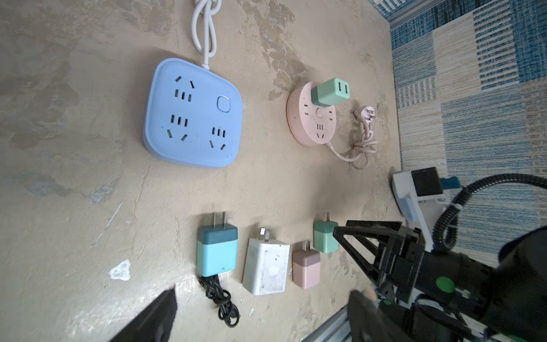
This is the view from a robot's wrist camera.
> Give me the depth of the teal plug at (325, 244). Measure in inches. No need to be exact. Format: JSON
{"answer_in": 13}
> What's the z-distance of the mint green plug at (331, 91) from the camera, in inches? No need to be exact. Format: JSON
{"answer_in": 12}
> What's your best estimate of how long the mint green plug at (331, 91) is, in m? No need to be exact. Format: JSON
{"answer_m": 0.06}
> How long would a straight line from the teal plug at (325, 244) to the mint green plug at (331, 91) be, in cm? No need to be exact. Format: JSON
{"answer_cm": 24}
